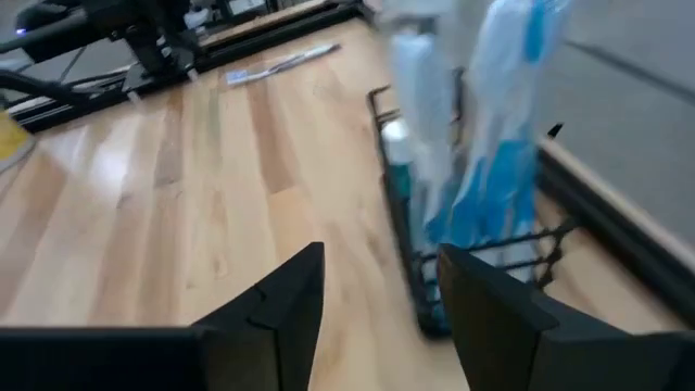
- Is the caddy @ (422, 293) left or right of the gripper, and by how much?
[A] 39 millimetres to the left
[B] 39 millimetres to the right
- B
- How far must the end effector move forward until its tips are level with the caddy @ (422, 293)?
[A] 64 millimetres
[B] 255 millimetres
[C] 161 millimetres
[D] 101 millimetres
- D
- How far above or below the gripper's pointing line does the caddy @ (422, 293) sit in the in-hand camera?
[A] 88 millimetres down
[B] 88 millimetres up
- A
